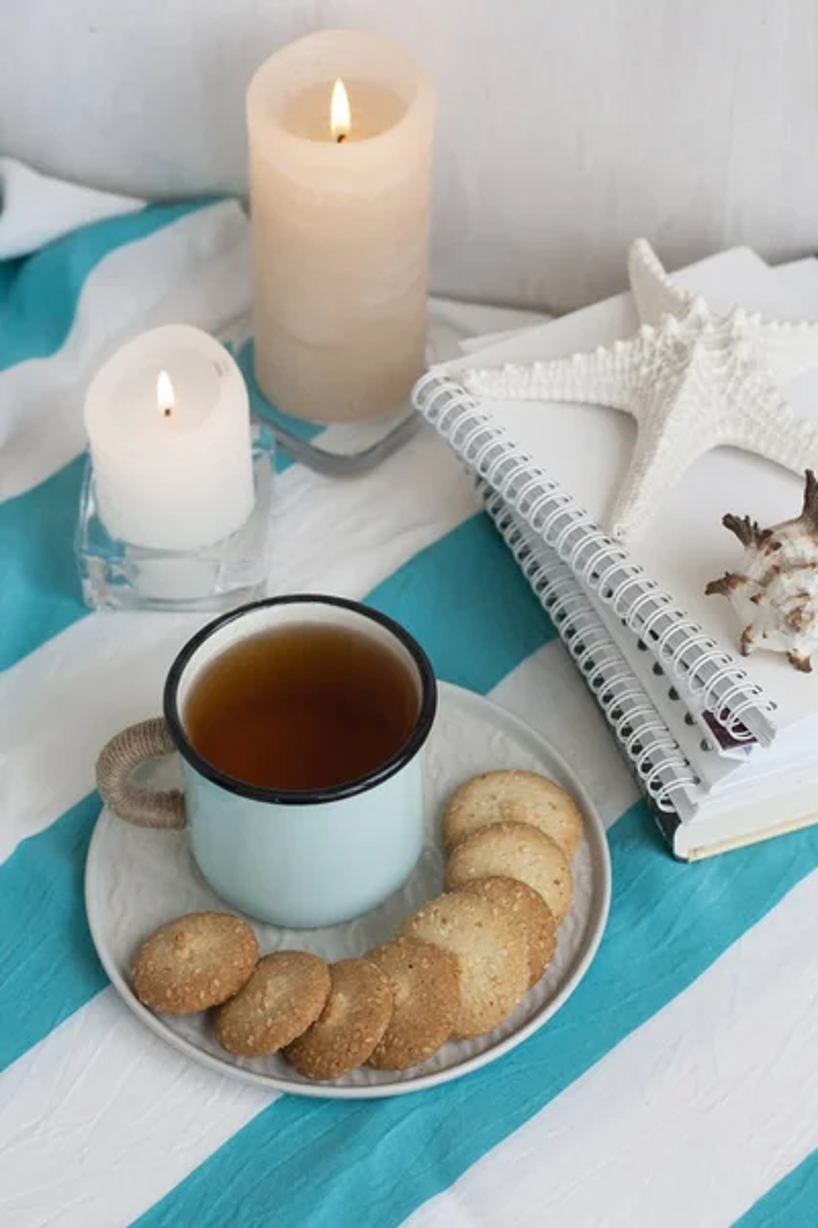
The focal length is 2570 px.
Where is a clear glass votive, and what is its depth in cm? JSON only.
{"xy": [178, 567], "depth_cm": 100.9}
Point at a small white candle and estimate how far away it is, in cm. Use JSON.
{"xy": [170, 441], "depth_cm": 97.6}
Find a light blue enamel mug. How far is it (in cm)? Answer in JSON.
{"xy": [281, 825], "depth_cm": 85.7}
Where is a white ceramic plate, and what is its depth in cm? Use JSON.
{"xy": [176, 889], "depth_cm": 91.6}
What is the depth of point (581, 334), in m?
1.038
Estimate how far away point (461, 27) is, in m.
1.069
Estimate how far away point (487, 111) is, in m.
1.096
